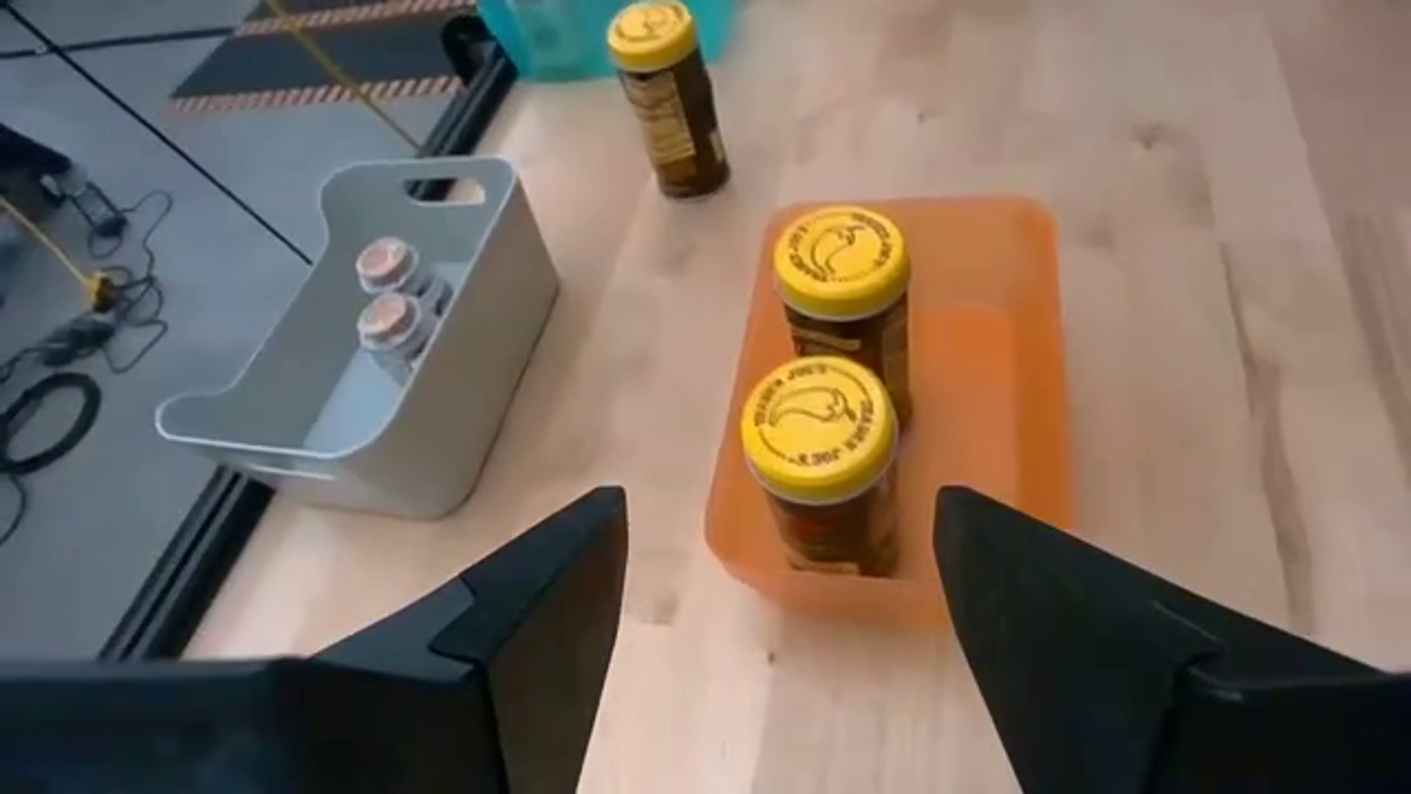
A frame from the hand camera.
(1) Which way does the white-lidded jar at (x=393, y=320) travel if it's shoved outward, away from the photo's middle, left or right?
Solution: left
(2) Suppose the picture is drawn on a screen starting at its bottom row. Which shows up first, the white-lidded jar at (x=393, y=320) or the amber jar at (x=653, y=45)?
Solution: the white-lidded jar
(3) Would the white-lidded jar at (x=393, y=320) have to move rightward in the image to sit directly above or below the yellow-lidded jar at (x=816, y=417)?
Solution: yes
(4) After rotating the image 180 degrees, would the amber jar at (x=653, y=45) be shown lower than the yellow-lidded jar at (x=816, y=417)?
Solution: yes
